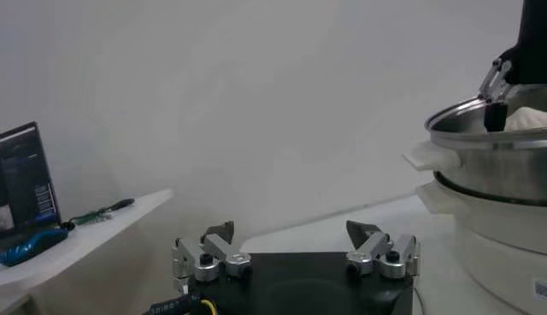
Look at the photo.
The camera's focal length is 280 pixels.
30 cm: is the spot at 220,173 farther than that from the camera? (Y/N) Y
